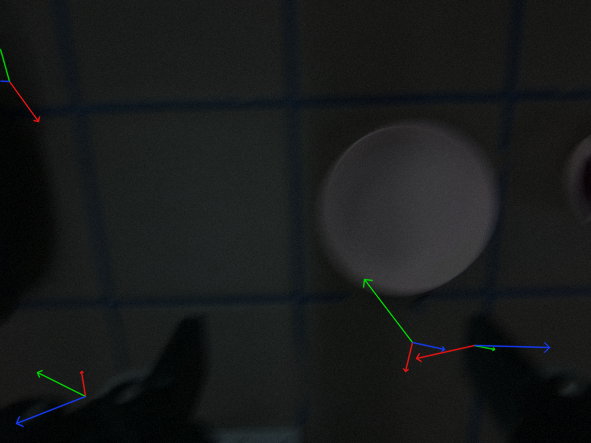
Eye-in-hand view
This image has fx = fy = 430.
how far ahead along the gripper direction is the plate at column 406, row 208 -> 351 millimeters
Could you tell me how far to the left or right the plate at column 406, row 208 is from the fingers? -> Right 102 millimeters
